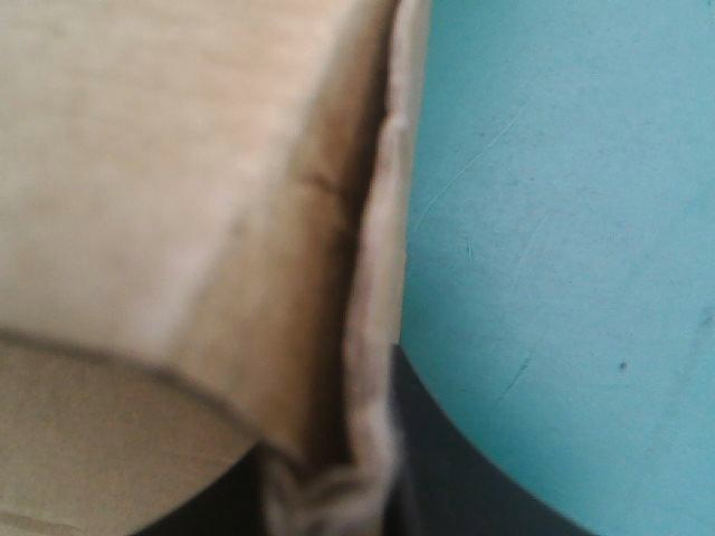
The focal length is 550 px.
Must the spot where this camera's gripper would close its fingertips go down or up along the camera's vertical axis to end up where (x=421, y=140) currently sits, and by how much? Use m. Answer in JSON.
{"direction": "up", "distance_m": 0.080}

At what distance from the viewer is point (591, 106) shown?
0.245m

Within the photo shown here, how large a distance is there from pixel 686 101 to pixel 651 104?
0.044 ft

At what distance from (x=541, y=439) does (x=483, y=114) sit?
5.57 inches

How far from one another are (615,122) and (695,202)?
0.153 ft

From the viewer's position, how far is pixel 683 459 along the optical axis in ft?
0.671

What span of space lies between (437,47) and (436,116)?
36 millimetres

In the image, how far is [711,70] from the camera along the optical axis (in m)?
0.237

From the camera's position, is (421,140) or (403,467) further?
(421,140)

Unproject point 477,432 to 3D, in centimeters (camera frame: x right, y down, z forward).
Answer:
(4.9, 7.7, 22.3)

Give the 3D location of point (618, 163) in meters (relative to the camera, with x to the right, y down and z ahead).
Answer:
(0.111, -0.033, 0.236)

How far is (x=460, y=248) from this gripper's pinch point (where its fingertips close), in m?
0.131

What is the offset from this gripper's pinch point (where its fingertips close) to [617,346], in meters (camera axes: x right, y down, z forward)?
(0.101, 0.009, 0.096)

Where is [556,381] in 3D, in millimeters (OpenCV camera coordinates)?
(80, 55, 220)

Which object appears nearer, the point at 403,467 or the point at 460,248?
the point at 403,467

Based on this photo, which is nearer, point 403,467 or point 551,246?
point 403,467

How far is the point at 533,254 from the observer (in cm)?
23.4

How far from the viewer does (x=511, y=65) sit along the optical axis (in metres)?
0.258

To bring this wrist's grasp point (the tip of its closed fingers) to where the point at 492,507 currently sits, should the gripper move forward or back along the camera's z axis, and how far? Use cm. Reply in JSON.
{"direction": "back", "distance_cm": 5.7}

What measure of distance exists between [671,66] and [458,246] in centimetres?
12.1

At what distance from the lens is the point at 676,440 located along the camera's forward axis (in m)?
0.206

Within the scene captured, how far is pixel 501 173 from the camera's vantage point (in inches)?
9.67

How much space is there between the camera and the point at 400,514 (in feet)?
0.221

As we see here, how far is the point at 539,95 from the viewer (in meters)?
0.251
